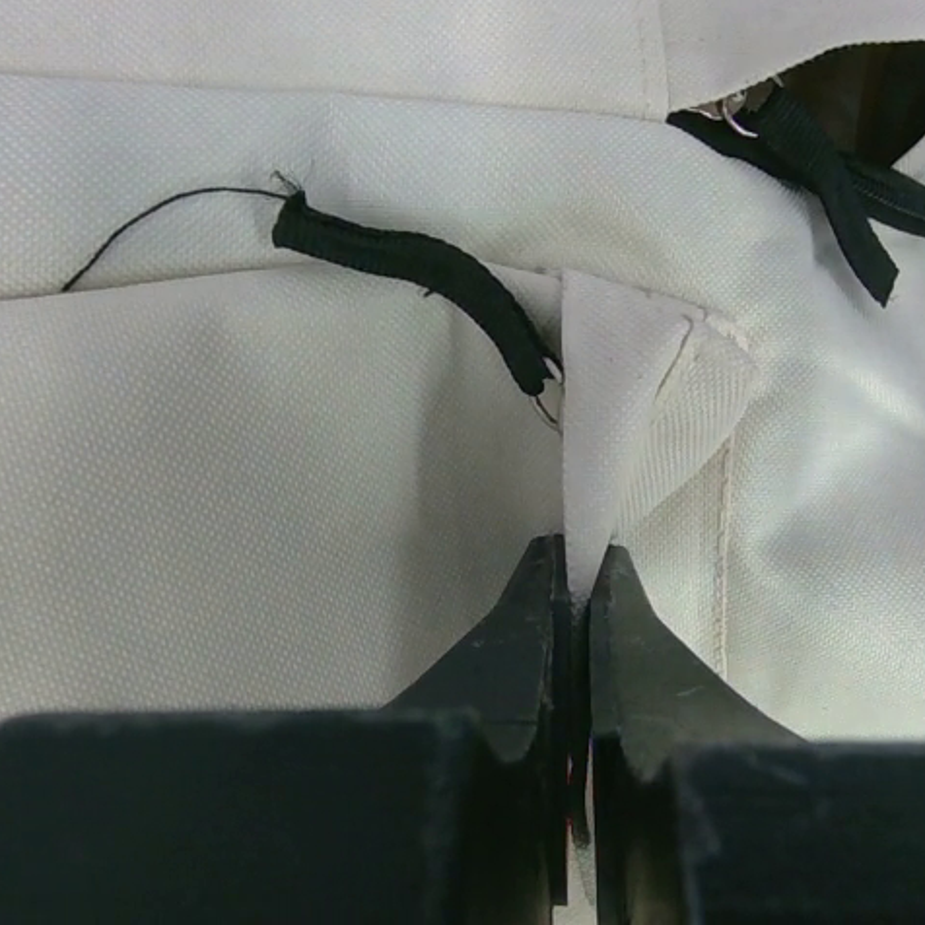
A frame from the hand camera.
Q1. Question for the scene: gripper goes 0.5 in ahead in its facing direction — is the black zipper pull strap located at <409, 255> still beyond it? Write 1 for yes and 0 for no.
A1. 1

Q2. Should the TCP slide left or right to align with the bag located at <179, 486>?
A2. left

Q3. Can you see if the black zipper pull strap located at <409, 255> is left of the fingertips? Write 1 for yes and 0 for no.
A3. 1

